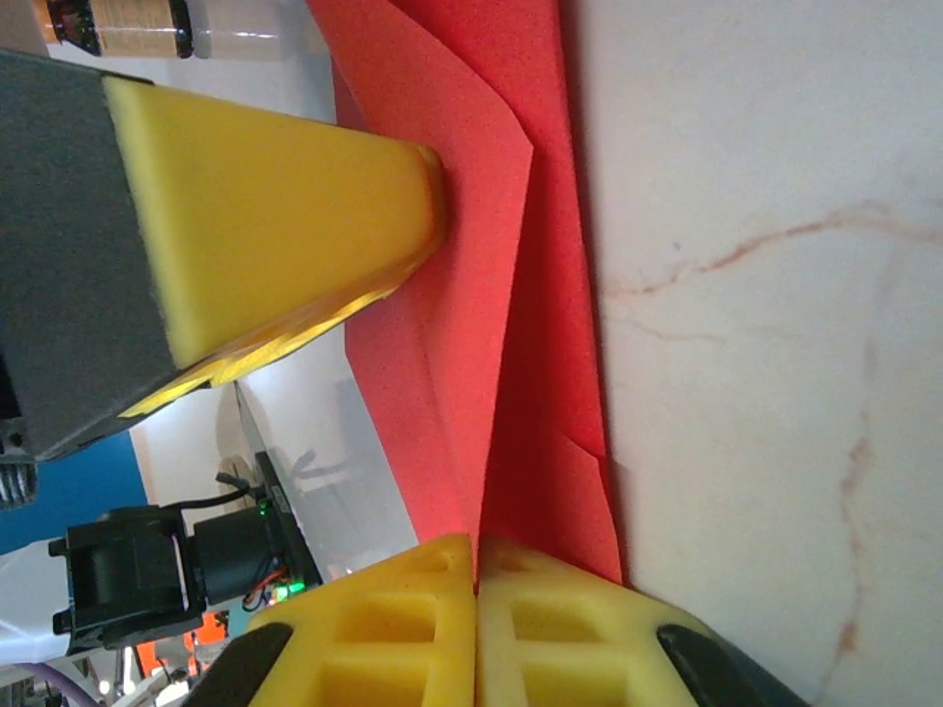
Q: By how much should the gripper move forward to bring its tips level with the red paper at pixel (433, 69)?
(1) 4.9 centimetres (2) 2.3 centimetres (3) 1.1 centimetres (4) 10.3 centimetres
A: (2) 2.3 centimetres
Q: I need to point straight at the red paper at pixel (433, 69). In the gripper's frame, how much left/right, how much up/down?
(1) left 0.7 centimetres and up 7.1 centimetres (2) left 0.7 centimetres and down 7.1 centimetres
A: (1) left 0.7 centimetres and up 7.1 centimetres
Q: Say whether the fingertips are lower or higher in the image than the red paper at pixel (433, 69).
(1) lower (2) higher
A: (1) lower
